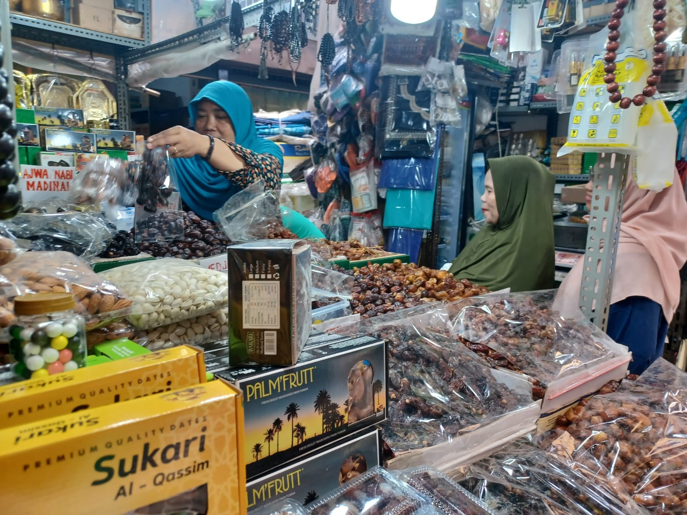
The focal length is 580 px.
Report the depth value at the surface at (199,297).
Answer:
about 34.4 inches
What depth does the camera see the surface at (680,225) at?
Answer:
about 62.0 inches
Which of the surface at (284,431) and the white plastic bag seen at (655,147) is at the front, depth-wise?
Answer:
the surface at (284,431)
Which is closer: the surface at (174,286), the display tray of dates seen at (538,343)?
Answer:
the surface at (174,286)
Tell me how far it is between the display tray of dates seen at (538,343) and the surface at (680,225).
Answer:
about 29.4 inches
